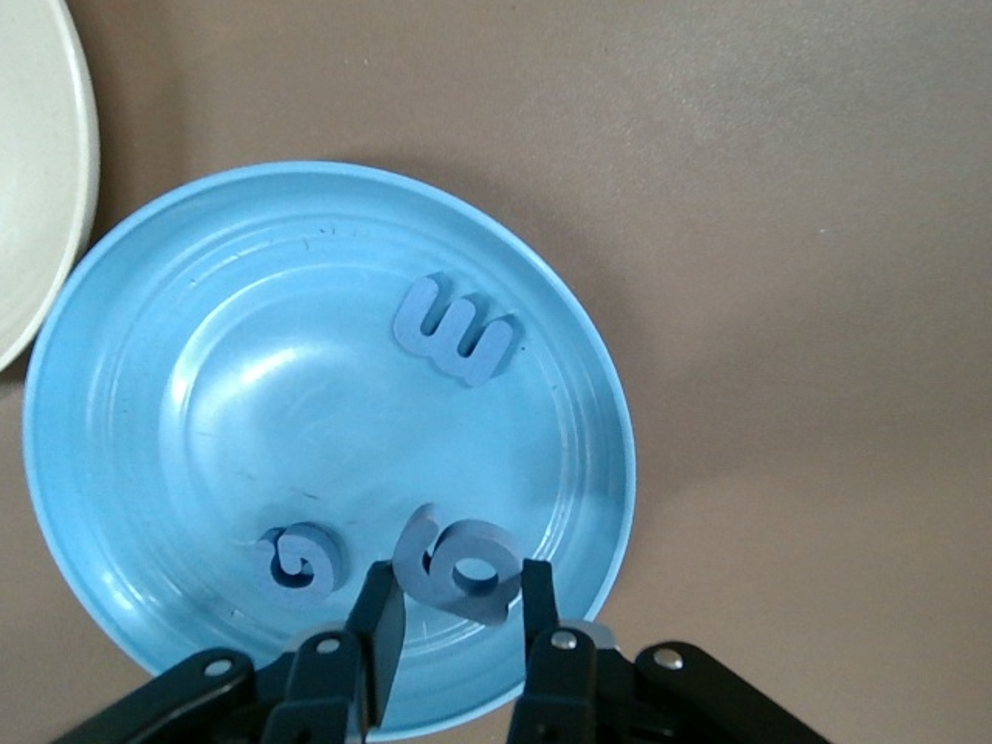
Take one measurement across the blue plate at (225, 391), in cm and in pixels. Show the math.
Real size ≈ 19.3 cm
Edge pixels: (25, 446), (611, 365)
Apparent size = √((611 - 25)² + (446 - 365)²) = 592 px
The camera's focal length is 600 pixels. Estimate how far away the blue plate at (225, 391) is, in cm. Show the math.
Depth = focal length · real size / apparent size = 600 · 19.3 / 592 = 19.6 cm
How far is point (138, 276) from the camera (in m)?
0.191
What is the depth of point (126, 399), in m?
0.210
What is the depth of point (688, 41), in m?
0.185
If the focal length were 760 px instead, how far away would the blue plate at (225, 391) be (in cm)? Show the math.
Depth = focal length · real size / apparent size = 760 · 19.3 / 592 = 24.8 cm
